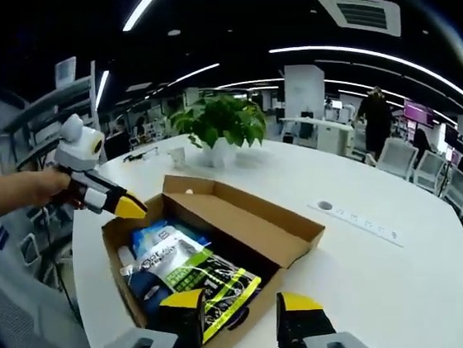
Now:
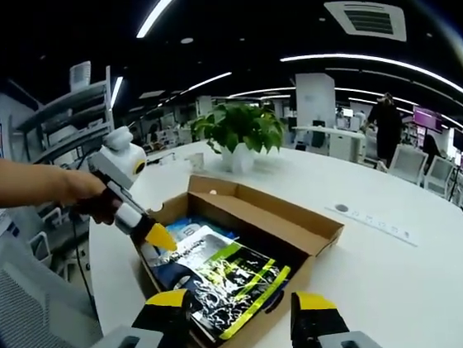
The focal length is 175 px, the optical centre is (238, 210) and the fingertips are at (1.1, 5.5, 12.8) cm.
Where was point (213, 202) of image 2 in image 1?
[185, 205]
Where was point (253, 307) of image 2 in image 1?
[220, 321]
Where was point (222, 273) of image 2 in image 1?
[190, 283]
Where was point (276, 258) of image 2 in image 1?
[245, 268]
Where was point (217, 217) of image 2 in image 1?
[191, 220]
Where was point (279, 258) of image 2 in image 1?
[249, 268]
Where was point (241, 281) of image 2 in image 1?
[209, 292]
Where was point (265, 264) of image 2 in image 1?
[234, 274]
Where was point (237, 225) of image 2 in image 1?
[210, 229]
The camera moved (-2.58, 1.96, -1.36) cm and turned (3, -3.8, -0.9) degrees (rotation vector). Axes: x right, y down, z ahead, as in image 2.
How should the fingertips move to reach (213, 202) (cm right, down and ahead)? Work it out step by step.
Same point in image 1: (185, 205)
Lens distortion: small
Corrected for the turn = (185, 205) rotated by (-3, 3.8, 0.9) degrees = (197, 213)
Shift in x = 197 - 213 = -16 px
Pixels from centre = 197 - 238 = -41 px
Depth = (focal length · move right - pixels from centre · move ahead) / shift = (175 · (-2.58) - (-41) · (-1.36)) / (-16) = (-451.5 - 55.76) / (-16) = -507.26 / (-16) = 31.7 cm
Right of the camera ≈ -4.7 cm
Down from the camera ≈ -1.4 cm
From the fingertips = (right, down, depth) - fingertips = (-4.7, -1.4, 31.7) - (1.1, 5.5, 12.8) = (-5.8, -6.9, 18.9) cm
Between the fingers? no
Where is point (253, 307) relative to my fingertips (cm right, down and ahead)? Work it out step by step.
Same point in image 1: (220, 321)
Lens distortion: too large to triangulate
Estimated depth ≈ 15.8 cm
Right of the camera ≈ 1.5 cm
Down from the camera ≈ 9.9 cm
From the fingertips = (right, down, depth) - fingertips = (1.5, 9.9, 15.8) - (1.1, 5.5, 12.8) = (0.4, 4.4, 3.0) cm
Between the fingers? no
